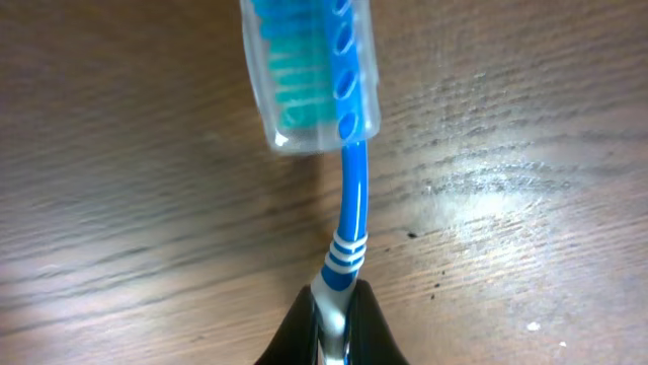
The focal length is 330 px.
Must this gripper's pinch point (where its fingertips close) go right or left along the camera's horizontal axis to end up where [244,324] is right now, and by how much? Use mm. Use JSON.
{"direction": "left", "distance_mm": 26}

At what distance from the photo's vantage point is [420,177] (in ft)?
0.29

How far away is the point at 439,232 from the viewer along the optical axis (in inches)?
3.89

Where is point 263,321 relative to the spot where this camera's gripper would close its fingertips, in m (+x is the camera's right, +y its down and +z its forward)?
(-0.020, 0.014, 0.019)

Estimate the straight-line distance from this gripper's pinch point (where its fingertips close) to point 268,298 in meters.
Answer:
0.02

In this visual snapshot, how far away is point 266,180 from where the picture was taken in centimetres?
8.8

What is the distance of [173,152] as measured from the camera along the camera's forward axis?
0.273 ft

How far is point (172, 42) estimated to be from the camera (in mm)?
71

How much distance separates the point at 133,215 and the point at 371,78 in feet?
0.24

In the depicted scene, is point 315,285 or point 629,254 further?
point 629,254

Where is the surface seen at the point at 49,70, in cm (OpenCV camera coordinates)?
(-6.1, -2.5, 7.3)

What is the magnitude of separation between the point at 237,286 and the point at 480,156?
8.2cm

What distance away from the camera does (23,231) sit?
0.304 ft

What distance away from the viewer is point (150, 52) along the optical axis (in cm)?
7.2

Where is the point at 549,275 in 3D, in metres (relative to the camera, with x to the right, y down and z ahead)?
(0.077, 0.032, 0.109)

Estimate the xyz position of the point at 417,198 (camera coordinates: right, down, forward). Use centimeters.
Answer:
(2.7, 0.5, 9.3)

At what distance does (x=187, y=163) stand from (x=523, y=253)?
10.5 cm

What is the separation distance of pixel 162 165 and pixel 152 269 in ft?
0.12

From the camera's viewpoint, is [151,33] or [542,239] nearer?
[151,33]

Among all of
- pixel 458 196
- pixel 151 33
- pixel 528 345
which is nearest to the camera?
pixel 151 33

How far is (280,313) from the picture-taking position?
0.367 feet

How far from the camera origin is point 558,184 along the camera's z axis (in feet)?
0.30

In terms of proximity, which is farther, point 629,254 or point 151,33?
point 629,254

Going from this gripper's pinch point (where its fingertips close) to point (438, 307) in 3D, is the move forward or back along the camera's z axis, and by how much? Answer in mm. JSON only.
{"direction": "forward", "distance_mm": 19}

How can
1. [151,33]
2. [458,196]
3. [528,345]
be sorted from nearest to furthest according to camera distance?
[151,33], [458,196], [528,345]

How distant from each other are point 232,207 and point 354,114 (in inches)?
1.70
